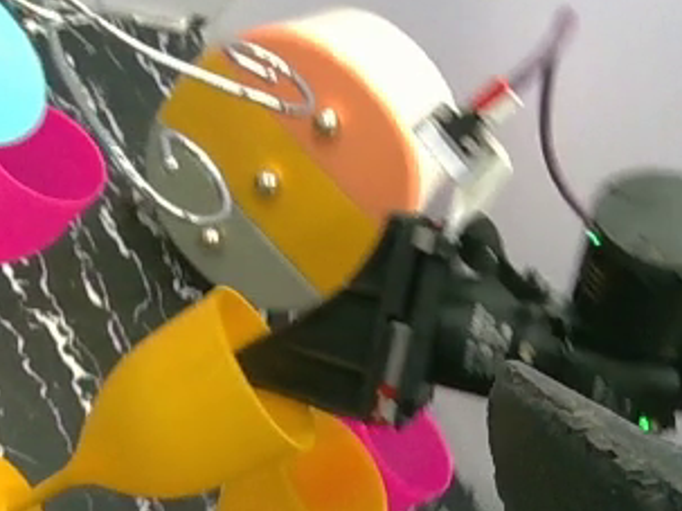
What's the camera depth reading for the spot at pixel [577, 298]?
1) 14.7 inches
2) 23.0 inches
1
depth from camera for the spot at pixel [329, 5]
1) 29.0 inches
2) 20.4 inches
3) 41.2 inches
3
Does the spot at pixel [399, 509] lie farther from the camera than the spot at pixel [617, 388]?
1) No
2) Yes
2
Assess if the spot at pixel [124, 28] is at a larger distance from the camera than the spot at pixel [250, 205].
1) No
2) Yes
2
does the camera sit more than 20 inches from the spot at pixel [671, 14]
1) Yes
2) No
1
What is the direct line distance between the spot at pixel [617, 388] and the spot at pixel [399, 509]?
1) 18.9 inches
2) 8.9 inches
2
